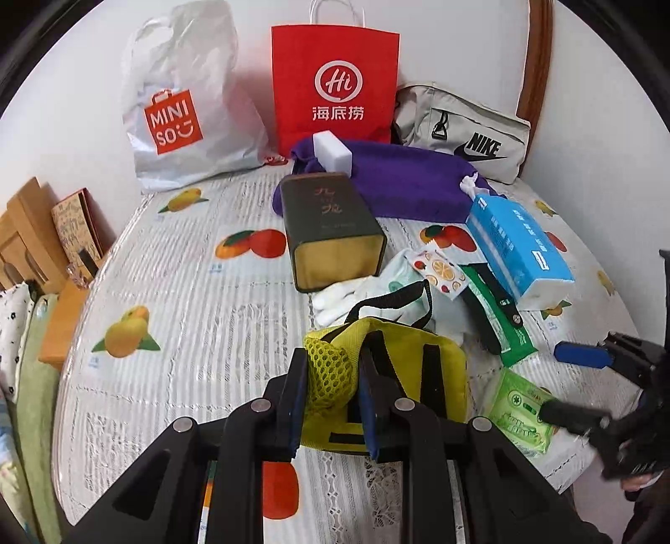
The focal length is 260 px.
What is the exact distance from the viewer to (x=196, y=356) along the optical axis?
19.2 centimetres

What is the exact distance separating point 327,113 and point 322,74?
80mm

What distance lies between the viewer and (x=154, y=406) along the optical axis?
0.518ft

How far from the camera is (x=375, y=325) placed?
0.132m

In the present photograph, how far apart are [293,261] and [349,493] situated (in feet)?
0.597

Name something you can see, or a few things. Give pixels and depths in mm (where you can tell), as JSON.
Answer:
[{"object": "red paper bag", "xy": [335, 80], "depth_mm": 339}, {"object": "Miniso plastic bag", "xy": [184, 105], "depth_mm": 250}, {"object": "dark tin box", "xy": [331, 234], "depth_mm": 200}, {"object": "Nike pouch", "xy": [465, 134], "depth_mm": 398}, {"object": "white sponge block", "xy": [331, 151], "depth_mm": 339}, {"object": "small yellow bag", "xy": [402, 377]}]

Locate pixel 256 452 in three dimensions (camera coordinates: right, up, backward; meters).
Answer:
(-0.021, -0.046, -0.060)

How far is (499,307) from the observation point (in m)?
0.225

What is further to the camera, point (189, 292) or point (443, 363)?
point (189, 292)

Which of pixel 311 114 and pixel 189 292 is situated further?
pixel 311 114

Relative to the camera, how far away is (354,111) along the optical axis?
393 millimetres

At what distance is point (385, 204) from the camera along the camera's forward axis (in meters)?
0.310

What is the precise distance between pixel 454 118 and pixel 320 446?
1.849 ft

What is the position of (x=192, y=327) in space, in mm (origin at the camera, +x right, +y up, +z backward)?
(-127, -34, -210)

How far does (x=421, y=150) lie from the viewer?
1.425ft

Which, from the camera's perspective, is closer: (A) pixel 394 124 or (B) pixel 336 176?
(B) pixel 336 176

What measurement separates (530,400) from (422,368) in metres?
0.109

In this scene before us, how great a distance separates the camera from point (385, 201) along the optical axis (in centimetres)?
30.7
